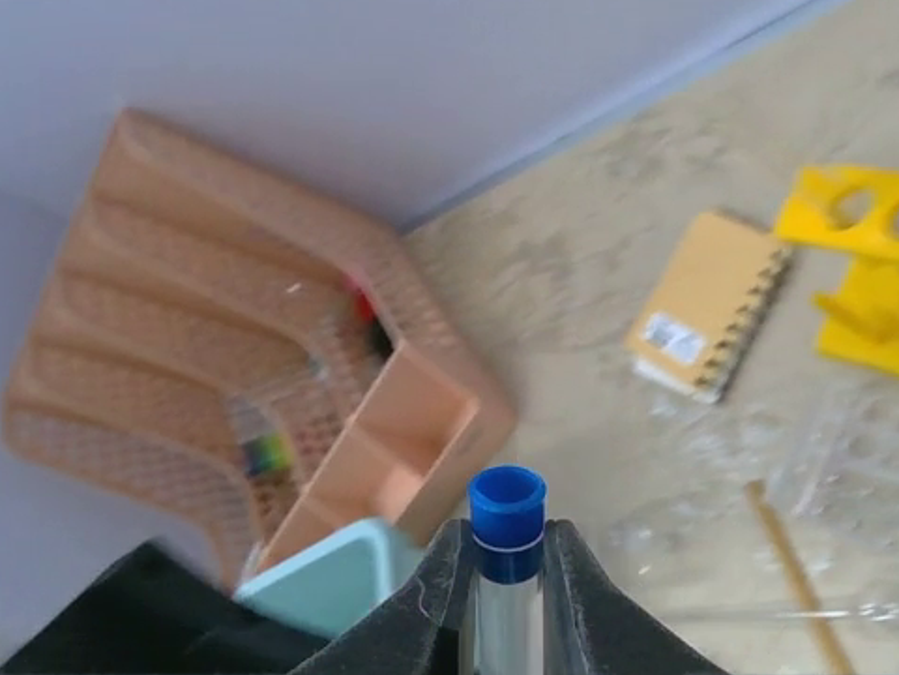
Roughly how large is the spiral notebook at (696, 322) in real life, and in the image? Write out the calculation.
Real size ≈ 11.1 cm
Edge pixels: (664, 385), (748, 226)
Apparent size = sqrt((748 - 664)^2 + (385 - 226)^2) = 180 px
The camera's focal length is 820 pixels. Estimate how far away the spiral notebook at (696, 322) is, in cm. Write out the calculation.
Depth = focal length * real size / apparent size = 820 * 11.1 / 180 = 50.6 cm
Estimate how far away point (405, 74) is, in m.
0.631
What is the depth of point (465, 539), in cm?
12.9
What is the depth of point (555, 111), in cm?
66.8
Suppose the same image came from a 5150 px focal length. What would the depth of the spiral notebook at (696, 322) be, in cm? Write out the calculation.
Depth = focal length * real size / apparent size = 5150 * 11.1 / 180 = 317.6 cm
